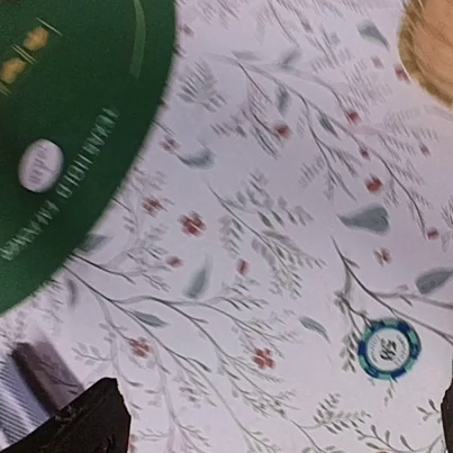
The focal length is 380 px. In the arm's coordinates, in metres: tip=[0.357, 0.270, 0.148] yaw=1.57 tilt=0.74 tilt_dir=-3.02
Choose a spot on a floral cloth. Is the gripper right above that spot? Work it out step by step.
Floral cloth: pixel (305, 199)
Spot straight below the gripper: (310, 352)
Gap right in the image ≈ 0.000 m
Gap up in the image ≈ 0.101 m
Image right, in the arm's axes = (cos(yaw), sin(yaw)) = (cos(1.57), sin(1.57)) = (0.001, 1.000)
Image up, in the arm's axes = (-sin(yaw), cos(yaw)) = (-1.000, 0.001)
Move = gap right · image right + gap up · image up = 0.000 · (0.001, 1.000) + 0.101 · (-1.000, 0.001) = (-0.101, 0.000) m
New position = tip + move = (0.357, 0.270) + (-0.101, 0.000) = (0.256, 0.270) m
Length of the move = √((-0.101)² + 0.000²) = 0.101 m
Lined up (within 0.02 m)? 0.101 ≥ 0.02, so no
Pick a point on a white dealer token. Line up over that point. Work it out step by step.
White dealer token: pixel (39, 168)
Spot straight below the gripper: (310, 352)
Gap right in the image ≈ -0.228 m
Gap up in the image ≈ 0.143 m
Image right, in the arm's axes = (cos(yaw), sin(yaw)) = (cos(1.57), sin(1.57)) = (0.001, 1.000)
Image up, in the arm's axes = (-sin(yaw), cos(yaw)) = (-1.000, 0.001)
Move = gap right · image right + gap up · image up = -0.228 · (0.001, 1.000) + 0.143 · (-1.000, 0.001) = (-0.143, -0.228) m
New position = tip + move = (0.357, 0.270) + (-0.143, -0.228) = (0.214, 0.042) m
Length of the move = √((-0.143)² + (-0.228)²) = 0.269 m
Lined up to begin with (within 0.02 m)? 0.269 ≥ 0.02, so no
